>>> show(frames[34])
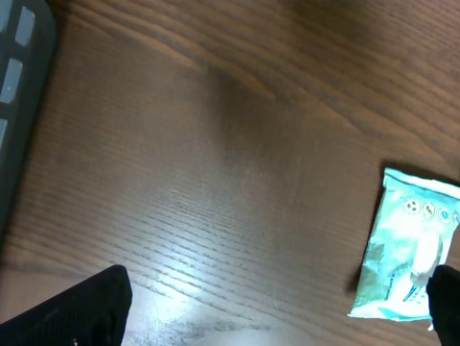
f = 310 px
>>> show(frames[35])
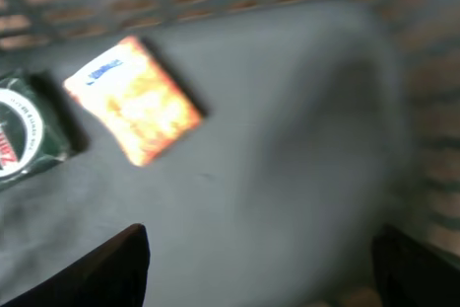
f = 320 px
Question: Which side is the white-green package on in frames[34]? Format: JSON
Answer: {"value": "right"}

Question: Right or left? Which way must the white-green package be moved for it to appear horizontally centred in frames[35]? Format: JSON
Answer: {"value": "right"}

